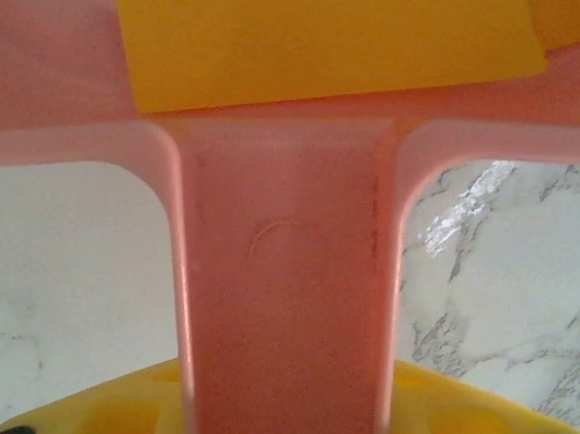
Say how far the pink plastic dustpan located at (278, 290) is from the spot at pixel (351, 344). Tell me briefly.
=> My estimate is 0.012 meters.
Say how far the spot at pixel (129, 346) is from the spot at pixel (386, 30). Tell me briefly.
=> My estimate is 0.104 meters.
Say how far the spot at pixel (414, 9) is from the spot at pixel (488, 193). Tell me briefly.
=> My estimate is 0.049 meters.
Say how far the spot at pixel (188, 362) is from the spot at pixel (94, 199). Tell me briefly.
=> My estimate is 0.065 meters.
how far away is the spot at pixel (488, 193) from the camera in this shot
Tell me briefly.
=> The depth is 0.114 meters.
